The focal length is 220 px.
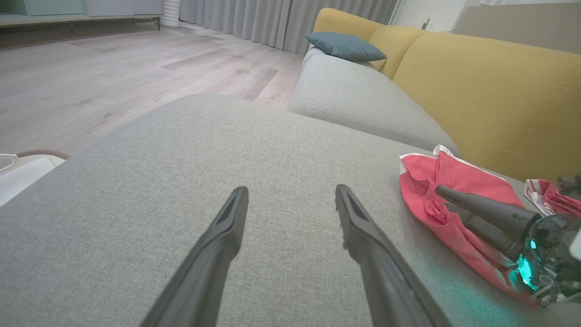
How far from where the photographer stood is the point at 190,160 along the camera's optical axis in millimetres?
272

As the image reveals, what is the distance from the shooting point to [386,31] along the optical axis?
1957 mm

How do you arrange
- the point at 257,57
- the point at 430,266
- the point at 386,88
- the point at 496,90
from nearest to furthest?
the point at 430,266, the point at 496,90, the point at 386,88, the point at 257,57

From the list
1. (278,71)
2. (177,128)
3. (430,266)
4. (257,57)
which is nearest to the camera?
(430,266)

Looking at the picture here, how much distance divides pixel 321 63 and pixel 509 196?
110.3cm

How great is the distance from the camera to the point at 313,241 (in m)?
0.220

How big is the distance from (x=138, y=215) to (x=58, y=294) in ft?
0.253

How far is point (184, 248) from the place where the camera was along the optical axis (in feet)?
0.621

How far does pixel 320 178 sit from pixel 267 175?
2.80 inches

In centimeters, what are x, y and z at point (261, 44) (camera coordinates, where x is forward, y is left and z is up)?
(335.5, 43.6, 196.9)

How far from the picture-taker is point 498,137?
2.039ft

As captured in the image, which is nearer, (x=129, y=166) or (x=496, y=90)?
(x=129, y=166)

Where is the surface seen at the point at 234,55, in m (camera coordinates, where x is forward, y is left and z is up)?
(2.348, 0.591, 1.256)

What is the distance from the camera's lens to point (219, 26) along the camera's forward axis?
11.060 feet

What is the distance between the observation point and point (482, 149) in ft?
2.180

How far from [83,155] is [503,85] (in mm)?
1010

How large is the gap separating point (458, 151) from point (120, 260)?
0.888 metres

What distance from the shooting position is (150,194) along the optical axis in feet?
0.730

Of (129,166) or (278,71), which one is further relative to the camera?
(278,71)

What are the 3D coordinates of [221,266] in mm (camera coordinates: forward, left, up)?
(70, 22, -29)

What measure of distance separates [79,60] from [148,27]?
154.1cm

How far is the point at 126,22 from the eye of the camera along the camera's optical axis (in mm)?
2427

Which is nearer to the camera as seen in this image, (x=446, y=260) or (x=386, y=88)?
(x=446, y=260)
